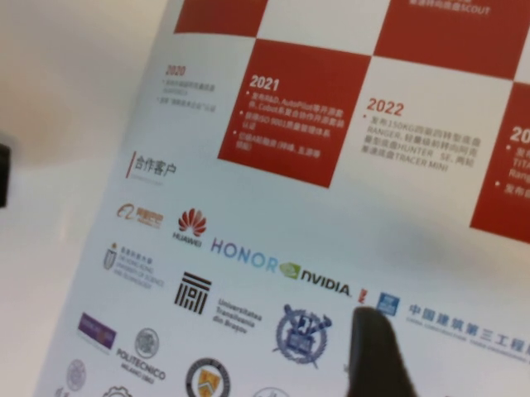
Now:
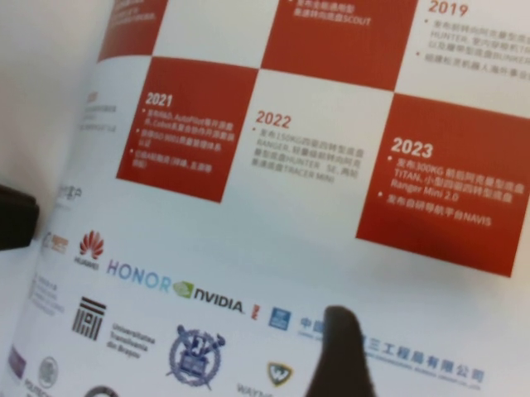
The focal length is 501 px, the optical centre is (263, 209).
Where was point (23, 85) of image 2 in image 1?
[121, 67]
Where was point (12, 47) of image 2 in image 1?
[113, 29]
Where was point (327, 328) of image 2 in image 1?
on the gripper
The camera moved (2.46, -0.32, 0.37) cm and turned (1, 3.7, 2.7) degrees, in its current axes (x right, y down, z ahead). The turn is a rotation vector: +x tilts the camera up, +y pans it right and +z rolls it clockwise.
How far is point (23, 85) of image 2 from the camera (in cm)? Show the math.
Match in image 1: (121, 67)
Lens distortion: small
Corrected for the turn = (121, 67) rotated by (-1, -3.7, -2.7) degrees = (80, 81)
Parallax in x = 80 - 23 = 57 px
Pixels from centre = 80 - 263 = -183 px
Depth = (focal length × move right - pixels from centre × move ahead) / parallax = (501 × 2.46 - (-183) × 0.37) / 57 = (1232.46 - (-67.71)) / 57 = 1300.17 / 57 = 22.8 cm
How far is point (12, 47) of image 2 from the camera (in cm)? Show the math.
Match in image 1: (113, 29)
Lens distortion: small
Corrected for the turn = (113, 29) rotated by (-1, -3.7, -2.7) degrees = (70, 43)
Parallax in x = 70 - 12 = 58 px
Pixels from centre = 70 - 263 = -193 px
Depth = (focal length × move right - pixels from centre × move ahead) / parallax = (501 × 2.46 - (-193) × 0.37) / 58 = (1232.46 - (-71.41)) / 58 = 1303.87 / 58 = 22.5 cm
